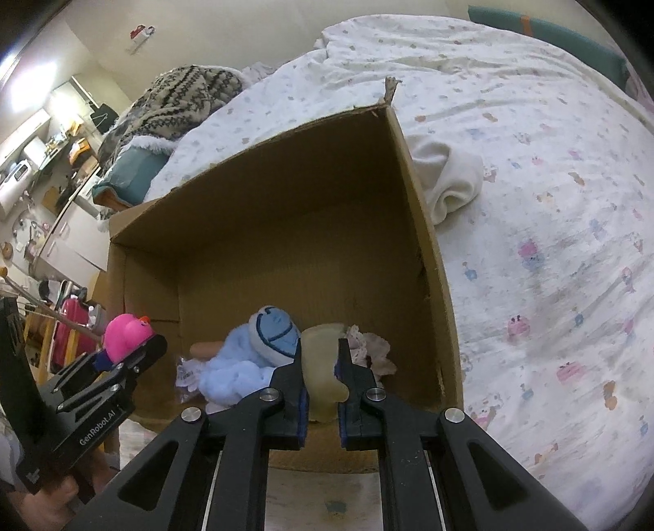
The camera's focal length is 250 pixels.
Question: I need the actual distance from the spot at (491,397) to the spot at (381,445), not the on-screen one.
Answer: 14.3 cm or so.

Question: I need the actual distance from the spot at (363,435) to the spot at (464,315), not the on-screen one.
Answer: 15.8 cm or so.

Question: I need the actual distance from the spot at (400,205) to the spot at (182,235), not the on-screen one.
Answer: 21.2 cm or so.

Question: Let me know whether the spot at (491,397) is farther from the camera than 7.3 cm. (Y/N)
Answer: Y

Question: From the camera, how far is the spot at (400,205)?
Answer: It's roughly 19.9 cm from the lens.

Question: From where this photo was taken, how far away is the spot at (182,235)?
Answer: It's roughly 22.5 cm from the lens.

